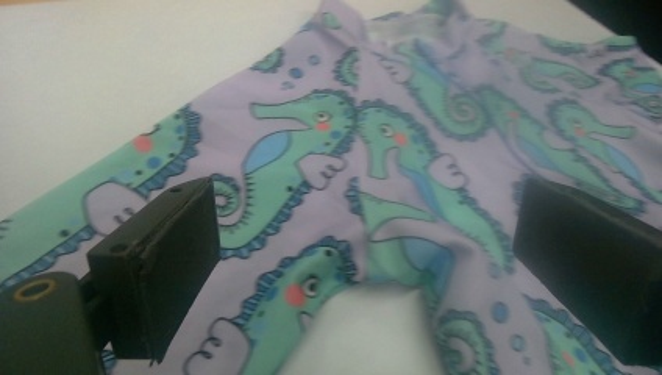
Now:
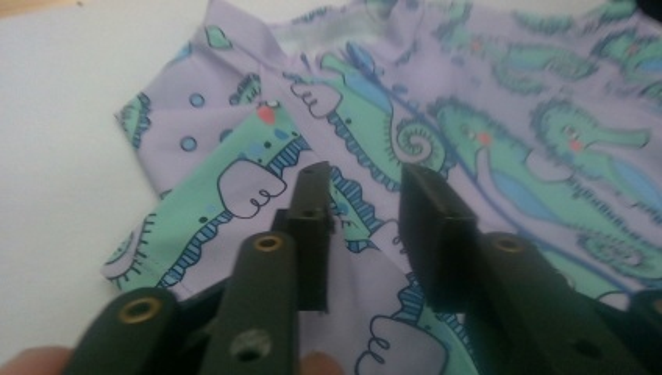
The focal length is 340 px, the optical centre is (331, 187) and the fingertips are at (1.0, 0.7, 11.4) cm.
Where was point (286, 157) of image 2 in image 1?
[377, 103]
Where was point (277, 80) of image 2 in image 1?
[369, 55]
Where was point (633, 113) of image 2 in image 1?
[623, 115]
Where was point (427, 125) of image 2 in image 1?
[472, 99]
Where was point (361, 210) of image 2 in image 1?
[427, 143]
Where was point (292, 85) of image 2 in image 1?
[380, 60]
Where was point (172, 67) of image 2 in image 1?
[298, 35]
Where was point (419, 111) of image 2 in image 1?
[466, 90]
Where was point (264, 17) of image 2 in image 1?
[361, 12]
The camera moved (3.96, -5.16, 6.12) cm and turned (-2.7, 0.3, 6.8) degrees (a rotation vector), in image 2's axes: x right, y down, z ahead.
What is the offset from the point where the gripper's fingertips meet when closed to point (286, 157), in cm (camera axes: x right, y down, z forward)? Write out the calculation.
In image 1: (377, 103)
Lens distortion: small
Without the rotation = (377, 103) rotated by (2.7, -0.3, -6.8) degrees = (364, 81)
Disparity in x = 364 - 286 = 78 px
Pixels from centre = 364 - 331 = 33 px
Depth = (focal length · move right - pixels from centre · move ahead) / disparity = (340 · 3.96 - 33 · 6.12) / 78 = (1346.4 - 201.96) / 78 = 1144.44 / 78 = 14.7 cm
Right of the camera = (x - centre x) · depth / focal length = (286 - 331) · 14.7 / 340 = -1.9 cm
Down from the camera = (y - centre y) · depth / focal length = (157 - 187) · 14.7 / 340 = -1.3 cm
From the fingertips = (right, down, depth) - fingertips = (-1.9, -1.3, 14.7) - (1.0, 0.7, 11.4) = (-2.9, -2.0, 3.3) cm
Between the fingers? no
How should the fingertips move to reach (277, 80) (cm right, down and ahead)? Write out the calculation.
In image 1: (369, 55)
Lens distortion: small
Without the rotation = (369, 55) rotated by (2.7, -0.3, -6.8) degrees = (351, 33)
Disparity in x = 351 - 277 = 74 px
Pixels from centre = 351 - 331 = 20 px
Depth = (focal length · move right - pixels from centre · move ahead) / disparity = (340 · 3.96 - 20 · 6.12) / 74 = (1346.4 - 122.4) / 74 = 1224 / 74 = 16.5 cm
Right of the camera = (x - centre x) · depth / focal length = (277 - 331) · 16.5 / 340 = -2.6 cm
Down from the camera = (y - centre y) · depth / focal length = (80 - 187) · 16.5 / 340 = -5.2 cm
From the fingertips = (right, down, depth) - fingertips = (-2.6, -5.2, 16.5) - (1.0, 0.7, 11.4) = (-3.6, -5.9, 5.1) cm
Between the fingers? no
